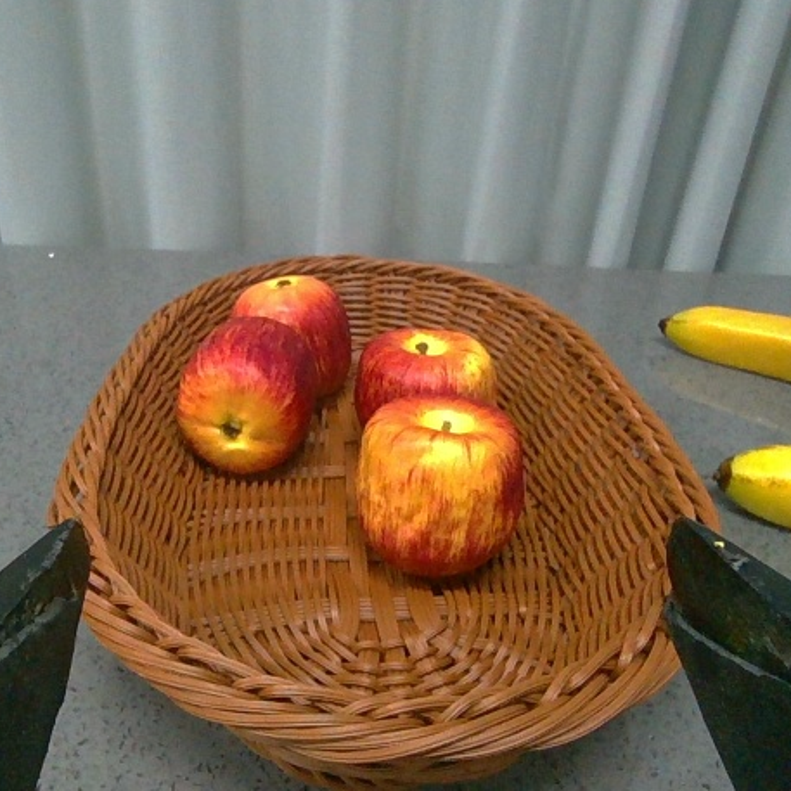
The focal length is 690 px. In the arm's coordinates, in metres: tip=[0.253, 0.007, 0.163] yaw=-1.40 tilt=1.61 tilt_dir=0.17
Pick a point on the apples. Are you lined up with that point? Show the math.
Apples: pixel (440, 480)
Where the gripper would land if lowered straight down: below the image
Offset right in the image ≈ 0.044 m
Offset up in the image ≈ 0.125 m
Image right, in the arm's axes = (cos(yaw), sin(yaw)) = (cos(-1.40), sin(-1.40)) = (0.170, -0.985)
Image up, in the arm's axes = (-sin(yaw), cos(yaw)) = (0.985, 0.170)
Move = offset right × image right + offset up × image up = 0.044 × (0.170, -0.985) + 0.125 × (0.985, 0.170) = (0.131, -0.022) m
Goal = tip + move = (0.253, 0.007) + (0.131, -0.022) = (0.384, -0.015) m
Length of the move = √(0.131² + (-0.022)²) = 0.133 m
Lined up (within 0.02 m)? 0.133 ≥ 0.02, so no
